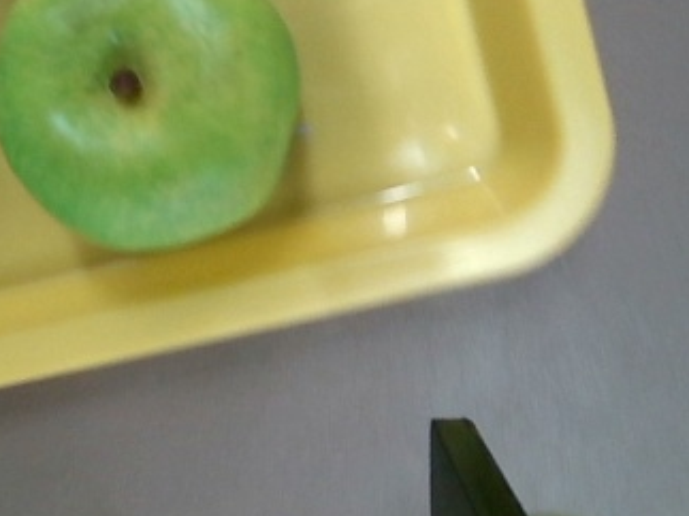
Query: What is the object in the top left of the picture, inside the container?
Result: It is a green apple.
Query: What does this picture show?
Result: A green apple sits in a yellow tray on a grey surface, with the dark tip of what is probably the gripper showing at the bottom edge.
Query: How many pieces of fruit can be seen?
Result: There is one piece of fruit in view.
Query: what's the forward distance to the tray near (493,50) from the fingertips along the tool axis
Use mm.
Result: 90
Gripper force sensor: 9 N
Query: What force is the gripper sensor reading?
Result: The gripper force sensor reads 9 N.
